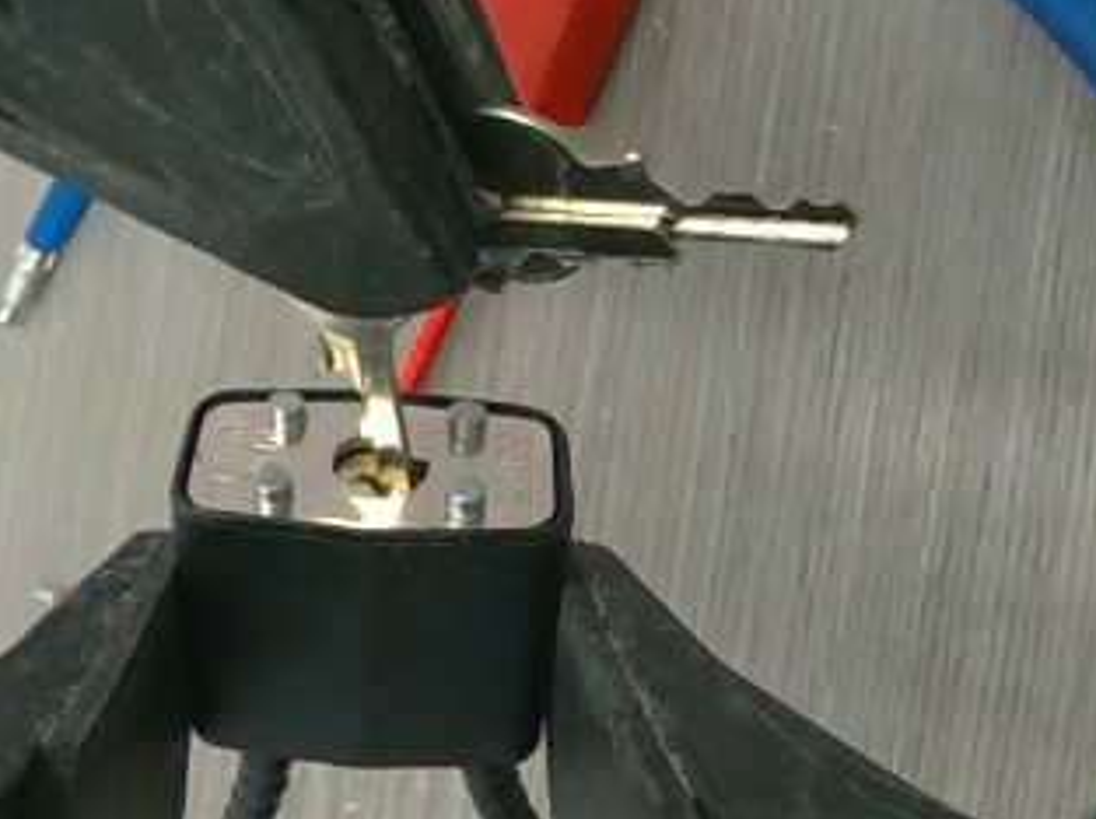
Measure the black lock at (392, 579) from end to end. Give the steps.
Real size ≈ 3.2 cm
Edge pixels: (176, 579), (562, 579)
Apparent size = 562 - 176 = 386 px
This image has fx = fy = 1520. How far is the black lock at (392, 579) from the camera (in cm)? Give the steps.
Depth = focal length × real size / apparent size = 1520 × 3.2 / 386 = 12.6 cm
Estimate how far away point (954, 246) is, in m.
0.228
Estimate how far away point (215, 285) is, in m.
0.406
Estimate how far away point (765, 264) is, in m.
0.257
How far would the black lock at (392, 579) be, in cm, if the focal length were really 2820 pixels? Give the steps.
Depth = focal length × real size / apparent size = 2820 × 3.2 / 386 = 23.4 cm
